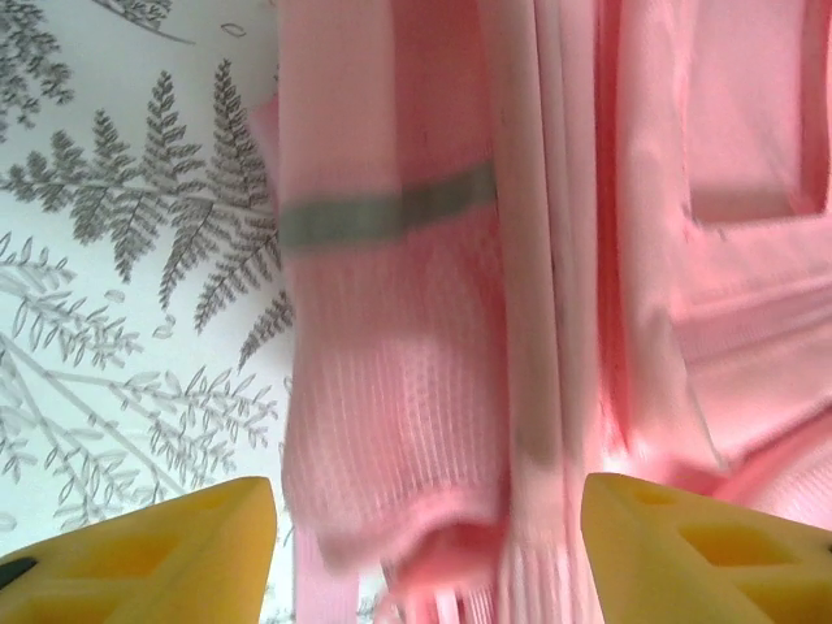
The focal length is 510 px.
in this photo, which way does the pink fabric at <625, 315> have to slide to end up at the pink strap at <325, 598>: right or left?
left
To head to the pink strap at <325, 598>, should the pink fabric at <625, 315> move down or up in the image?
down
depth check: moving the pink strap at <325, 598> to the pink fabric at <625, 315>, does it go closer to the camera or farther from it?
closer
